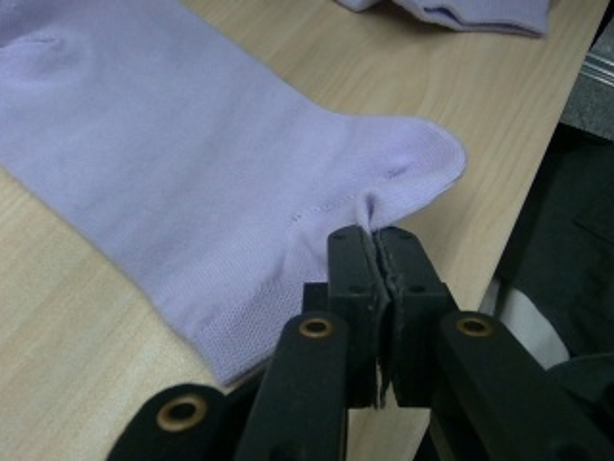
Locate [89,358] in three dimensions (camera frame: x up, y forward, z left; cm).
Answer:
(-3.5, 11.8, 5.9)

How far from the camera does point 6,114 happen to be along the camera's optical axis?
0.14m

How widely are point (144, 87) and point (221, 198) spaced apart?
0.196 feet

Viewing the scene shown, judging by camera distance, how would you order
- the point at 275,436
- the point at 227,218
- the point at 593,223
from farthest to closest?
the point at 593,223
the point at 227,218
the point at 275,436

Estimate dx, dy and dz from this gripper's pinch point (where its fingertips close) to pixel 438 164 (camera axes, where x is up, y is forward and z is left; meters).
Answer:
(0.029, 0.018, -0.025)

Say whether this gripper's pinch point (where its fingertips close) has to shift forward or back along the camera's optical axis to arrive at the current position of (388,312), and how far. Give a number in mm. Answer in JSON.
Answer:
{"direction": "back", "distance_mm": 31}

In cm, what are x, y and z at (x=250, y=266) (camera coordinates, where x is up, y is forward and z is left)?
(-0.9, 11.1, 1.5)

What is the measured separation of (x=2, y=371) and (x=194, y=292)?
0.06m

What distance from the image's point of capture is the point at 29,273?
0.422ft

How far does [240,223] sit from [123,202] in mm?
34

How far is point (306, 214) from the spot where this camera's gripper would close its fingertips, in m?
0.02

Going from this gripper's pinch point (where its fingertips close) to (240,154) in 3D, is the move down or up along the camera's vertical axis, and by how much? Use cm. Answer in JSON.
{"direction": "up", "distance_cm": 3.2}

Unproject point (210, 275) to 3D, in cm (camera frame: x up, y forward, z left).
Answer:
(-1.2, 10.8, 2.5)

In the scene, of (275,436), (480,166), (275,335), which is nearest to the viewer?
(275,436)

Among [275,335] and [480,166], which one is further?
[480,166]

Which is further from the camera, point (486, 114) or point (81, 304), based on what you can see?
point (486, 114)

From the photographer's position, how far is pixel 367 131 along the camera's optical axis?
0.472 ft

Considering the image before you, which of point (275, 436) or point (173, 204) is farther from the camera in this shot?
point (173, 204)

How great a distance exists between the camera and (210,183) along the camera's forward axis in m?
0.13

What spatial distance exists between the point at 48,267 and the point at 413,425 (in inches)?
4.49

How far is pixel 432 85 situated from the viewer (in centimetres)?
16.3

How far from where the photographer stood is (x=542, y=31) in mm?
175

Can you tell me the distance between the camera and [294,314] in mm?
103

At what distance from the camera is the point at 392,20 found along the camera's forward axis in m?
0.18

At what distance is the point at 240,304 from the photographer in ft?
0.34

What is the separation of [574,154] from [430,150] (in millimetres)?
180

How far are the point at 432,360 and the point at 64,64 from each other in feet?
0.52
